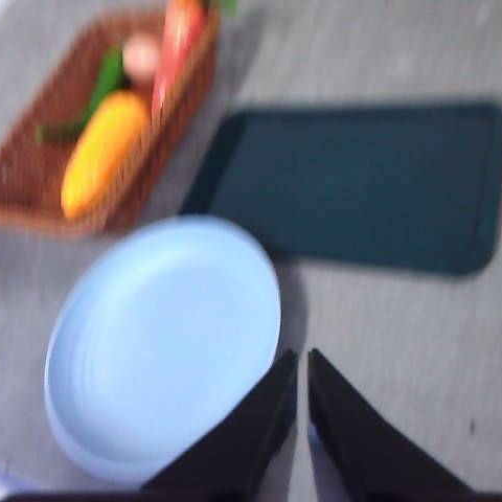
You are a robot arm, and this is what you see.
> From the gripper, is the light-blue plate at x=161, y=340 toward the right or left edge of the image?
left
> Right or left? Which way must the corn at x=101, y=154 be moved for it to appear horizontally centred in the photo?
right
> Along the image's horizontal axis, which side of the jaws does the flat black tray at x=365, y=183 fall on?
right
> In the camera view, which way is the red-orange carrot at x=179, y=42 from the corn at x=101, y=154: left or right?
right
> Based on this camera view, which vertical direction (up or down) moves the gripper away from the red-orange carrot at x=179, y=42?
down
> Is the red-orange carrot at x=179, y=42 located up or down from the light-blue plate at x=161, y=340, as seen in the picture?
up
